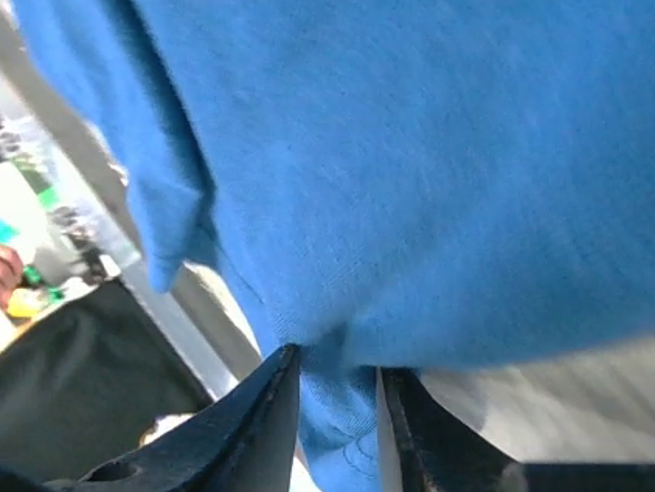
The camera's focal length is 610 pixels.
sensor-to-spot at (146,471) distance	7.5cm
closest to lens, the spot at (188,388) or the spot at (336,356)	The spot at (336,356)
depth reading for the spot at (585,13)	6.2cm
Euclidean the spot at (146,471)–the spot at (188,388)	91.8cm
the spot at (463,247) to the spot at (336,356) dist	6.0cm
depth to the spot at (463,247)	9.5cm
